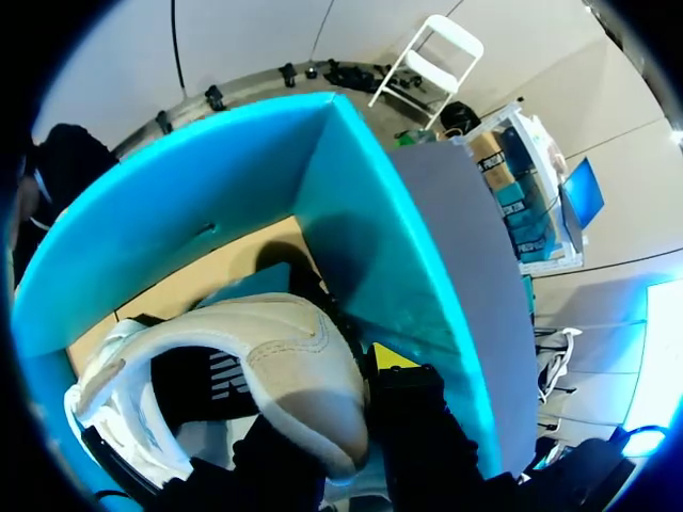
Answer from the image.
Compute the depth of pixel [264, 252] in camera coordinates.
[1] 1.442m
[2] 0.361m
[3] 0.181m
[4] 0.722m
3
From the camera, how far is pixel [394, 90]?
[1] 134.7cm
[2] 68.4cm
1
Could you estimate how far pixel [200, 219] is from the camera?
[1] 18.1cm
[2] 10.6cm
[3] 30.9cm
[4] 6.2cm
2
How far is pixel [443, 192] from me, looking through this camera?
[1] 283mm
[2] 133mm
1
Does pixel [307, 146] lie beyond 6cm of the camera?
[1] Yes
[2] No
1
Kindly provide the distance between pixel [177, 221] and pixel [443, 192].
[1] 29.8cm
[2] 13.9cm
1
